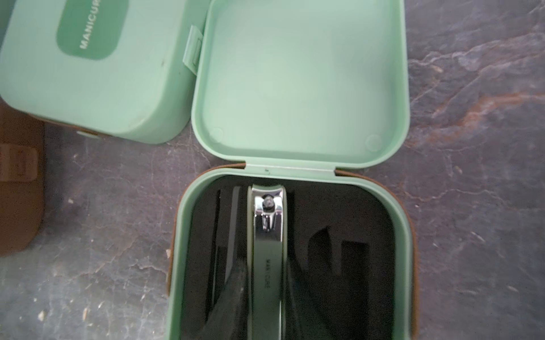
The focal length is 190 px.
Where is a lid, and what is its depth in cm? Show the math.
Position in the image: (301, 87)
Edges: (196, 83), (407, 83)
Size in the image = 407 - 196 = 211 px
Actual size ≈ 10.4 cm
Depth = focal length · actual size / size in the image = 190 · 10.4 / 211 = 9.4 cm
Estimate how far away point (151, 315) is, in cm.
11.1
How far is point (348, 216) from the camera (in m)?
0.089
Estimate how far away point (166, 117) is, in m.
0.100
